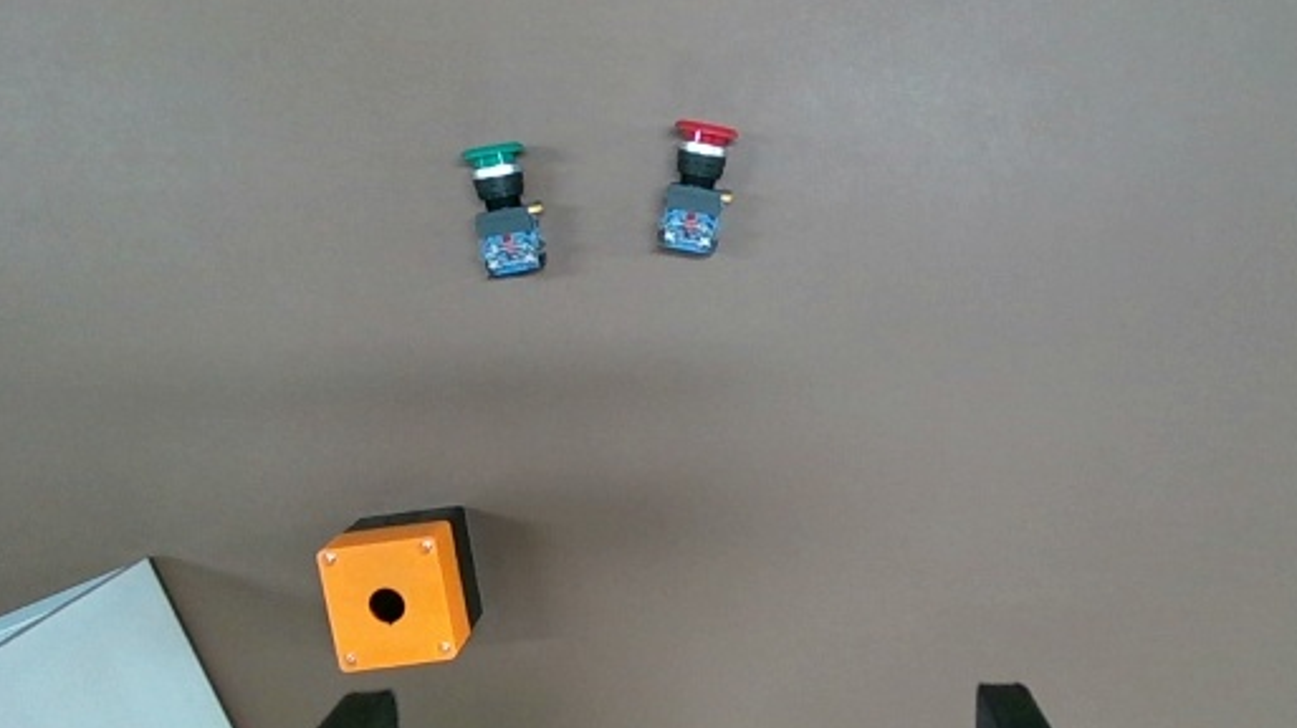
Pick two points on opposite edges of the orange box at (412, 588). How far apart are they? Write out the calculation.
Actual size ≈ 8.7 cm
Edges: (326, 603), (473, 578)
Size in the image = √((473 − 326)² + (603 − 578)²) = 149 px
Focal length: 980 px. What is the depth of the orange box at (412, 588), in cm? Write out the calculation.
Distance from the camera = focal length × actual size ÷ size in the image = 980 × 8.7 ÷ 149 = 57.2 cm
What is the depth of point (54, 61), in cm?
59.8
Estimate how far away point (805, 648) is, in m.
0.660
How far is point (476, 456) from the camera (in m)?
0.638
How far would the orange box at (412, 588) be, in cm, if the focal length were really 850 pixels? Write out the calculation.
Distance from the camera = focal length × actual size ÷ size in the image = 850 × 8.7 ÷ 149 = 49.6 cm
